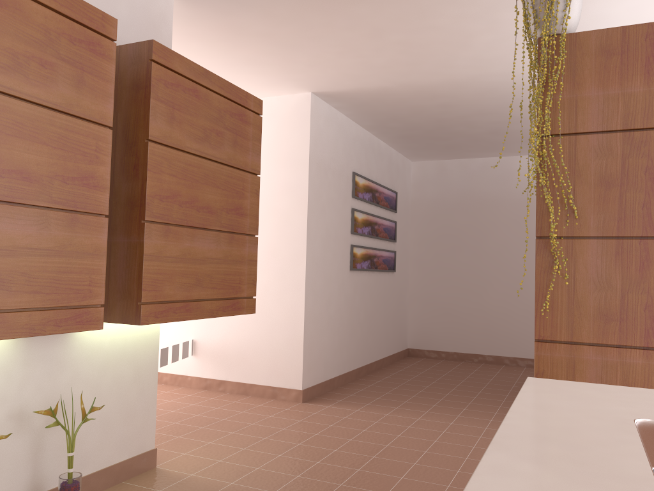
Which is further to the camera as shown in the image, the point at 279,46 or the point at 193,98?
the point at 279,46

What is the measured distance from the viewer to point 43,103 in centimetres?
190

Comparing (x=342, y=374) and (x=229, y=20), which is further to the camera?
(x=342, y=374)

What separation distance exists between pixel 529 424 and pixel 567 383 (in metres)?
0.44

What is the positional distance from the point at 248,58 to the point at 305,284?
176cm

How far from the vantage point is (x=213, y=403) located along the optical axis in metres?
4.38

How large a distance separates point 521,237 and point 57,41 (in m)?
5.81

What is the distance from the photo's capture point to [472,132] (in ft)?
18.8

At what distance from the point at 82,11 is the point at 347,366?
401 cm

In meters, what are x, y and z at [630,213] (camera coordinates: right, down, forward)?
(1.12, -0.12, 2.09)

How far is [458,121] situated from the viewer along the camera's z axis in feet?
17.5

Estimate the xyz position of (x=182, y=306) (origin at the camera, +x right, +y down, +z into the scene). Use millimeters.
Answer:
(-657, 277, 2573)

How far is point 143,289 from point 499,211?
5368 mm

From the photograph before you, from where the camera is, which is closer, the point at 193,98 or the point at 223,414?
the point at 193,98

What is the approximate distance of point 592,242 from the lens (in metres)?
2.14

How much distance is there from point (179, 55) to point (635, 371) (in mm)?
2266

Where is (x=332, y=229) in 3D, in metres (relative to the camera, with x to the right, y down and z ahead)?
(0.05, -0.14, 5.02)

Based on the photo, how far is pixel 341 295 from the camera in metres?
5.22

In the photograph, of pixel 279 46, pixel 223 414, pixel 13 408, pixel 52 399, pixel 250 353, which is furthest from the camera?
pixel 250 353

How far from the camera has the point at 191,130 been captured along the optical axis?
263cm

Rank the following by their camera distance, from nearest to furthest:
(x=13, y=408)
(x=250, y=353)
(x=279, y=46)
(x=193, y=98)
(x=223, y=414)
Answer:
(x=13, y=408)
(x=193, y=98)
(x=279, y=46)
(x=223, y=414)
(x=250, y=353)

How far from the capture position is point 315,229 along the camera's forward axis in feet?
15.4

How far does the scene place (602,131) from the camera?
7.05 ft
